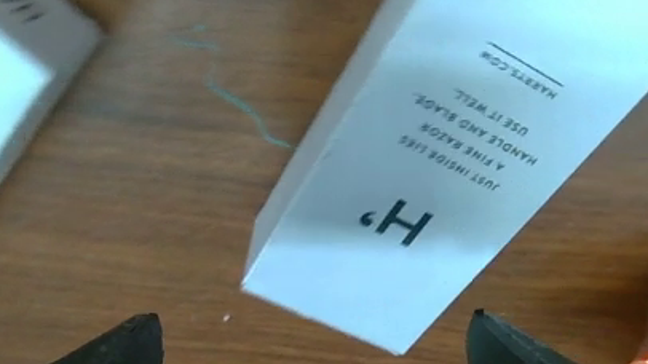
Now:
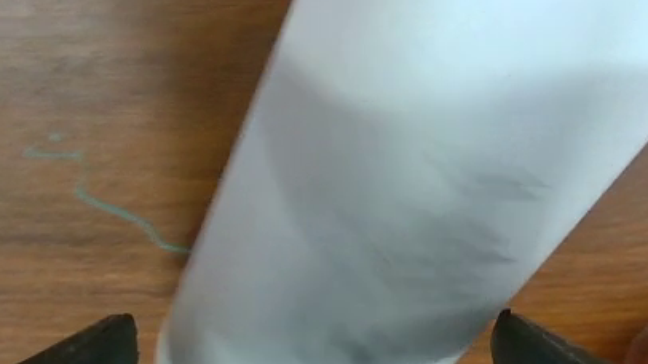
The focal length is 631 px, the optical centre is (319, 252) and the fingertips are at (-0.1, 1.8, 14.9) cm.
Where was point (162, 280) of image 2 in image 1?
[259, 171]
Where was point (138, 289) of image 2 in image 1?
[237, 178]
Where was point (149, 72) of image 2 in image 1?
out of view
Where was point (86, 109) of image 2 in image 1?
[229, 6]
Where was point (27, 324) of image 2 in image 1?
[138, 203]
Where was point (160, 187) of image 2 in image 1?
[275, 83]
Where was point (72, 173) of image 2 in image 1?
[206, 62]
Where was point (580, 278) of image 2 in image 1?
[619, 208]
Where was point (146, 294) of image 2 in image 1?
[243, 184]
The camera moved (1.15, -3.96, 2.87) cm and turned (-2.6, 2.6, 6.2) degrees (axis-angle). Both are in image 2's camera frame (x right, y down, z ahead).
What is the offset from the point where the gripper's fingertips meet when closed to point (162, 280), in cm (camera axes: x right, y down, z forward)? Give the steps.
Match in image 1: (259, 171)
Lens distortion: small
Corrected for the turn = (259, 171) rotated by (2.6, -2.6, -6.2) degrees = (219, 150)
Parallax in y = 150 − 280 = -130 px
Pixels from centre = 150 − 252 = -102 px
Depth = (focal length × move down − pixels from centre × move ahead) ÷ parallax = (631 × (-3.96) − (-102) × 2.87) ÷ (-130) = (-2498.76 − (-292.74)) ÷ (-130) = -2206.02 ÷ (-130) = 17.0 cm
Right of the camera = (x − centre x) × depth ÷ focal length = (162 − 319) × 17.0 ÷ 631 = -4.2 cm
Down from the camera = (y − centre y) × depth ÷ focal length = (280 − 252) × 17.0 ÷ 631 = 0.8 cm
Offset = (right, down, depth) − fingertips = (-4.2, 0.8, 17.0) − (-0.1, 1.8, 14.9) = (-4.1, -1.0, 2.1) cm
Would closing now pinch that exact spot? no
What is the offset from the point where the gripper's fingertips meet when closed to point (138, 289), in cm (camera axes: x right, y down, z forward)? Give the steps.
Match in image 1: (237, 178)
Lens distortion: small
Corrected for the turn = (237, 178) rotated by (2.6, -2.6, -6.2) degrees = (198, 159)
Parallax in y = 159 − 289 = -130 px
Pixels from centre = 159 − 252 = -93 px
Depth = (focal length × move down − pixels from centre × move ahead) ÷ parallax = (631 × (-3.96) − (-93) × 2.87) ÷ (-130) = (-2498.76 − (-266.91)) ÷ (-130) = -2231.85 ÷ (-130) = 17.2 cm
Right of the camera = (x − centre x) × depth ÷ focal length = (138 − 319) × 17.2 ÷ 631 = -4.9 cm
Down from the camera = (y − centre y) × depth ÷ focal length = (289 − 252) × 17.2 ÷ 631 = 1.0 cm
Offset = (right, down, depth) − fingertips = (-4.9, 1.0, 17.2) − (-0.1, 1.8, 14.9) = (-4.8, -0.8, 2.3) cm
Would closing now pinch that exact spot? no
